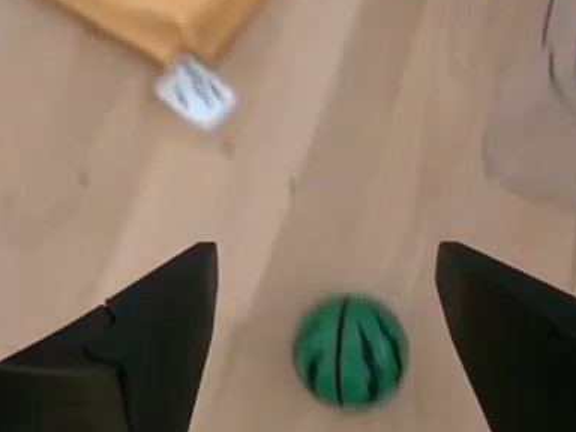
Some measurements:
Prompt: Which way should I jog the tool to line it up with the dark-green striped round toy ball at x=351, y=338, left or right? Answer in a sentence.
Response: In the photo, the dark-green striped round toy ball at x=351, y=338 is found to the right of the gripper.

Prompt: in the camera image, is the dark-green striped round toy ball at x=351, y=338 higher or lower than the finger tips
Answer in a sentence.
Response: In the camera image, the dark-green striped round toy ball at x=351, y=338 appears lower than the finger tips.

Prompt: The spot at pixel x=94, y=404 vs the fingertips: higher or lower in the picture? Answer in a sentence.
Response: In the picture, the spot at pixel x=94, y=404 appears lower than the fingertips.

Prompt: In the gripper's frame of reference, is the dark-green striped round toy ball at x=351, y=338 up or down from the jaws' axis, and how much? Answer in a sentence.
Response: The up/down offset of the dark-green striped round toy ball at x=351, y=338 from the tool axis, in gripper coordinates, is 0.105 m down.

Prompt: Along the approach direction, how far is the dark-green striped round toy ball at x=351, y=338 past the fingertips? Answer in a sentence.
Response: The approach-axis offset between the TCP and the dark-green striped round toy ball at x=351, y=338 is 0.111 m.

